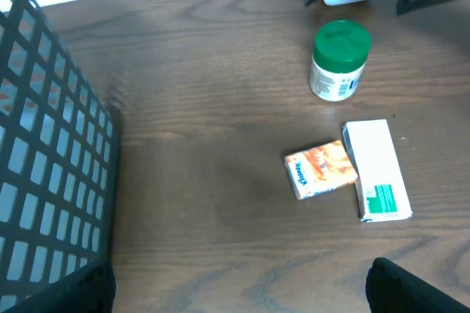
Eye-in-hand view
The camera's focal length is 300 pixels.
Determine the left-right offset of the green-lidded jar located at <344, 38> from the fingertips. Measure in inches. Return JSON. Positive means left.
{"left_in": -5.0}

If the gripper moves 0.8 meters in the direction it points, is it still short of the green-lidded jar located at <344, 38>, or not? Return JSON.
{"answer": false}

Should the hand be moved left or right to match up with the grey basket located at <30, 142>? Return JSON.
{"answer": "left"}

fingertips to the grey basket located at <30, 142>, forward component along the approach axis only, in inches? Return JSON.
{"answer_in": 5.9}

